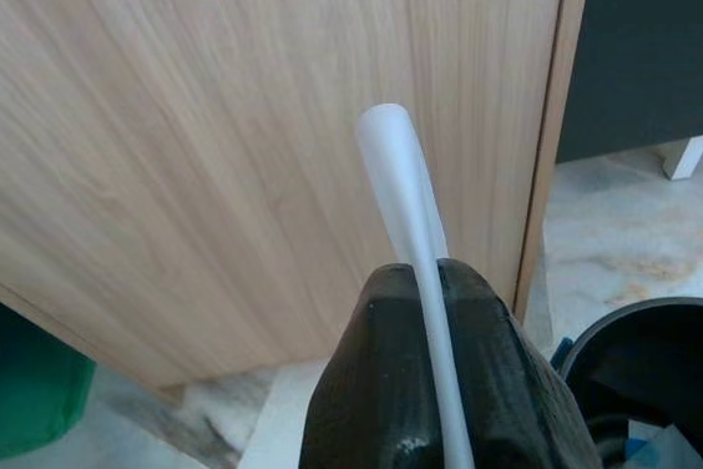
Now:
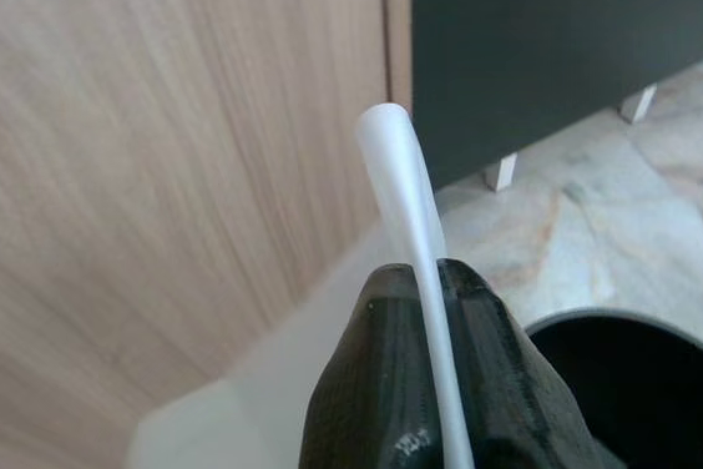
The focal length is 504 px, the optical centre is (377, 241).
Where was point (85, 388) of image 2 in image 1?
[251, 223]
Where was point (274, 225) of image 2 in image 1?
[426, 124]
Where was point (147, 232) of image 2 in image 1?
[324, 100]
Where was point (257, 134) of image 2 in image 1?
[429, 32]
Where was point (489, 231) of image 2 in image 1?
[649, 218]
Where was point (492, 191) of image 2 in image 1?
[667, 178]
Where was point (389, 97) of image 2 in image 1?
[558, 23]
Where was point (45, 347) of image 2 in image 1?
[233, 177]
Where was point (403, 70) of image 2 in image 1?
out of view
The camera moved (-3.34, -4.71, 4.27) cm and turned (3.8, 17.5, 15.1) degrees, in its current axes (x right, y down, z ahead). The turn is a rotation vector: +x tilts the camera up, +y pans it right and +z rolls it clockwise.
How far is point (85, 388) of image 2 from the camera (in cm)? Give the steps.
Same point in image 1: (251, 223)
Lens distortion: small
Without the rotation = (251, 223) rotated by (-3.8, -17.5, -15.1) degrees = (73, 317)
Disparity in y = 317 − 388 = -71 px
Pixels from centre = 317 − 241 = 76 px
Depth = (focal length × move down − pixels from centre × move ahead) / disparity = (504 × (-4.71) − 76 × 4.27) / (-71) = (-2373.84 − 324.52) / (-71) = -2698.36 / (-71) = 38.0 cm
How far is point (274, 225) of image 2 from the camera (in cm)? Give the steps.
Same point in image 1: (426, 124)
Lens distortion: small
Without the rotation = (426, 124) rotated by (-3.8, -17.5, -15.1) degrees = (244, 168)
Disparity in y = 168 − 225 = -57 px
Pixels from centre = 168 − 241 = -73 px
Depth = (focal length × move down − pixels from centre × move ahead) / disparity = (504 × (-4.71) − (-73) × 4.27) / (-57) = (-2373.84 − (-311.71)) / (-57) = -2062.13 / (-57) = 36.2 cm
